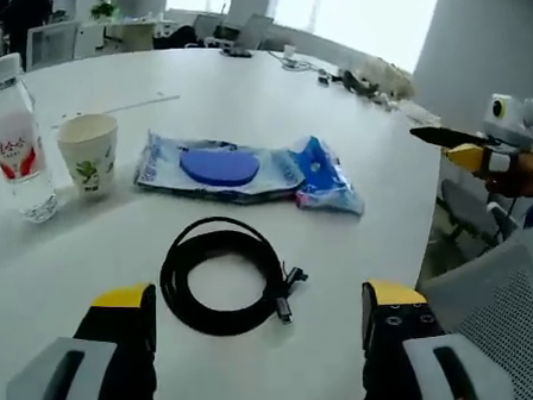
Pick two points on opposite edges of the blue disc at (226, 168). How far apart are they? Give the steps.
Physical span ≈ 10.3 cm
Opposite edges: (181, 167), (257, 169)
Apparent span = √((257 - 181)² + (169 - 167)²) = 76 px
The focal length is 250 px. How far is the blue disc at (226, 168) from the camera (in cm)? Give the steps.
Depth = focal length × physical span / apparent span = 250 × 10.3 / 76 = 33.9 cm
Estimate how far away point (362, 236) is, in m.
0.299
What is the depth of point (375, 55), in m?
1.924
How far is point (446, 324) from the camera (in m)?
0.175
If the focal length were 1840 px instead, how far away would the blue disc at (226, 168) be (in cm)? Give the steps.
Depth = focal length × physical span / apparent span = 1840 × 10.3 / 76 = 249.4 cm
